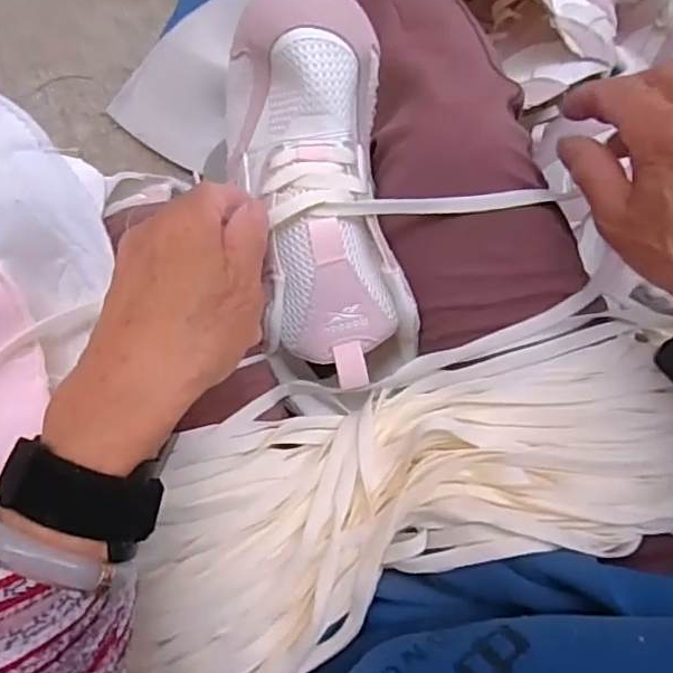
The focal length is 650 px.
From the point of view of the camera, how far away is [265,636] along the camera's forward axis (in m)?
0.321

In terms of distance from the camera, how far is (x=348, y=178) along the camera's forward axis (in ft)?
1.092

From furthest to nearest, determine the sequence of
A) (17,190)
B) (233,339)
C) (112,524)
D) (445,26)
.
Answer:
(445,26) → (17,190) → (233,339) → (112,524)

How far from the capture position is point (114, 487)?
22.5 centimetres

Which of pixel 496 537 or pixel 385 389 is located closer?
pixel 496 537

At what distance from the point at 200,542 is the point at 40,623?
0.119 metres

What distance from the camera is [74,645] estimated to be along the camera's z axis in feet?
0.718

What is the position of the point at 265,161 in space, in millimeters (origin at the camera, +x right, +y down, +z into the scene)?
(-39, -95, 340)

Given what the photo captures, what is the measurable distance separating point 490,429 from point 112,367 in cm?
19.9

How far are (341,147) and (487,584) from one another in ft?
0.744

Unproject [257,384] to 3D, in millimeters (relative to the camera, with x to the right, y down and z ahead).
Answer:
(-44, 25, 353)

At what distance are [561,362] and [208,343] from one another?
0.196m

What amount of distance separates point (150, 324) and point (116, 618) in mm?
111

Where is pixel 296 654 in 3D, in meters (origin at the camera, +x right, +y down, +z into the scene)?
(-0.020, 0.151, 0.323)

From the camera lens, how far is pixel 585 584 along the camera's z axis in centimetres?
30.6

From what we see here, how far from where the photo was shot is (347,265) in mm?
333

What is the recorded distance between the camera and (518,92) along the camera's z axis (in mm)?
405

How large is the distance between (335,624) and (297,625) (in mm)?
19

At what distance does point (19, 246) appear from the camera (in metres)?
0.297

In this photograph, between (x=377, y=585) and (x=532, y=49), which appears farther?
(x=532, y=49)

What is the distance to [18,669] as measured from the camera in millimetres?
204

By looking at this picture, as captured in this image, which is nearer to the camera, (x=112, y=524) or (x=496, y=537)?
(x=112, y=524)

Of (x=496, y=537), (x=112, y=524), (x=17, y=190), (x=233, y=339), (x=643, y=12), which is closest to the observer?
(x=112, y=524)
